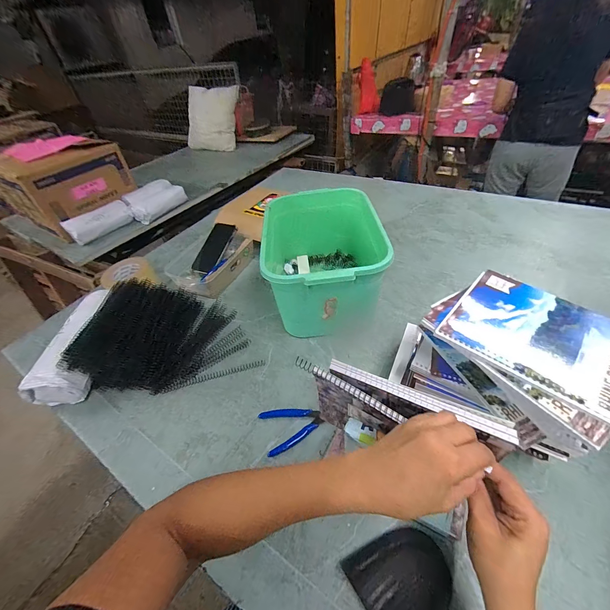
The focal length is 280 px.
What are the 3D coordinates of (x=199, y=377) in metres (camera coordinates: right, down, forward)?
(-0.216, 0.149, 0.577)

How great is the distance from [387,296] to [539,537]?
1.645ft

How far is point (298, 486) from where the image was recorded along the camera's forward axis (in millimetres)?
258

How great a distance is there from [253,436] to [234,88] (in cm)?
278.3

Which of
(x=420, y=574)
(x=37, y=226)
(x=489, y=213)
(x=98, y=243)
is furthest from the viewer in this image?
(x=37, y=226)

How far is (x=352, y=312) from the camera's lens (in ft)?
1.827

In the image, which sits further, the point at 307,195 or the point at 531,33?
the point at 531,33

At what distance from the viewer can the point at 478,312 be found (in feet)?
1.193

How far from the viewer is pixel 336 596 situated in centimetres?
33.7

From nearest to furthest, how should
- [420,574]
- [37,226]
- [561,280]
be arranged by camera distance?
[420,574] → [561,280] → [37,226]

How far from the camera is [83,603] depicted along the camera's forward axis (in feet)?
0.679

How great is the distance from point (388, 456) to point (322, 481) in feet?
0.211

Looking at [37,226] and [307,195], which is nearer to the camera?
[307,195]

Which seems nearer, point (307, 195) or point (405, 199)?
point (307, 195)

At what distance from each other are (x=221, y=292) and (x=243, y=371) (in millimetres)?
273

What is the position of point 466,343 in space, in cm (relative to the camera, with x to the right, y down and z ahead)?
(19.3, 4.5, 33.5)

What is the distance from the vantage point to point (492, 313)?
0.359 m

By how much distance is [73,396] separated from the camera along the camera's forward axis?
579 mm

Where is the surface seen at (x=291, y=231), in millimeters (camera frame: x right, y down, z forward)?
(-36, -194, 743)

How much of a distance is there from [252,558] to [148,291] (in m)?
0.557

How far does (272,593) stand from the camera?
348 millimetres

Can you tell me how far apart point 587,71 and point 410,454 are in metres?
2.033

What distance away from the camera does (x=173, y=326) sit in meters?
0.636
